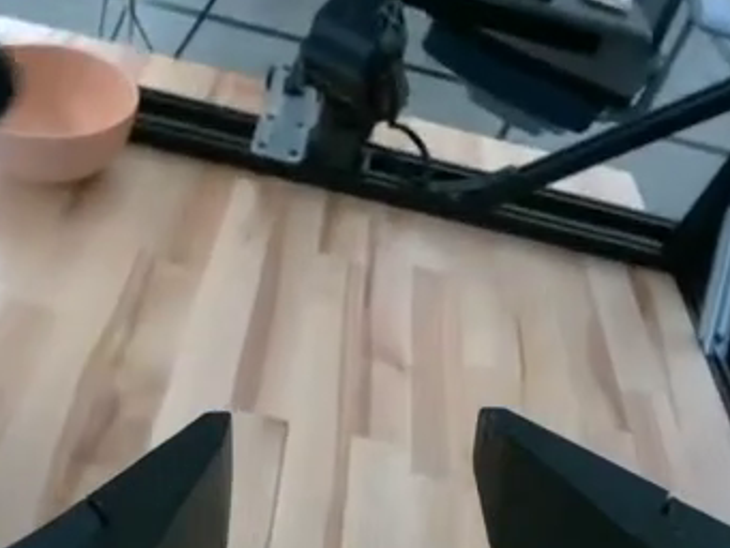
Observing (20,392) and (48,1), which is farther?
(48,1)

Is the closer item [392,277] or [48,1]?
[392,277]

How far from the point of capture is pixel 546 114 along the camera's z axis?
5.836 feet

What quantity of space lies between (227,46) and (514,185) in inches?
93.25

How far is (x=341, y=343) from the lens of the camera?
1.777 ft

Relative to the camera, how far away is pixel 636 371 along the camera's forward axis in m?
0.61

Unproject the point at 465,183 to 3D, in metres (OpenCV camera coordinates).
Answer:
(0.095, -0.087, 0.690)

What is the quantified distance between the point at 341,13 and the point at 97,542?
579 mm

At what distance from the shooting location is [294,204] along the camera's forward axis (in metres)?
0.66

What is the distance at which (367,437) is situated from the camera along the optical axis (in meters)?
0.48

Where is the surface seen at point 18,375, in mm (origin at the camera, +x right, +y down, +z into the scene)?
(-232, 68, 439)

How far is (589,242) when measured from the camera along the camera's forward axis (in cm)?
71.9

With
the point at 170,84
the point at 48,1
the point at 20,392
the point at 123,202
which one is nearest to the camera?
the point at 20,392

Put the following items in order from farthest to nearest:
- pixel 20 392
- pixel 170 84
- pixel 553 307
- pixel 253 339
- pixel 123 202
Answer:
1. pixel 170 84
2. pixel 553 307
3. pixel 123 202
4. pixel 253 339
5. pixel 20 392

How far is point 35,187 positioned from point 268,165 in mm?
215

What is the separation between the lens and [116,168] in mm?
625

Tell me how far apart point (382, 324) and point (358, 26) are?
0.25m

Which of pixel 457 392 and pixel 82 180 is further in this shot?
pixel 82 180

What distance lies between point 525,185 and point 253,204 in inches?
10.12

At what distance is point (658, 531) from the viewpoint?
0.223 ft

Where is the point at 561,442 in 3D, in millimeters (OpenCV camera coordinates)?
(25, 22, 92)

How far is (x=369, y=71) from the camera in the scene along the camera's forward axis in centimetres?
60.7

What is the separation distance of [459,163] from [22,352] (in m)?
0.49
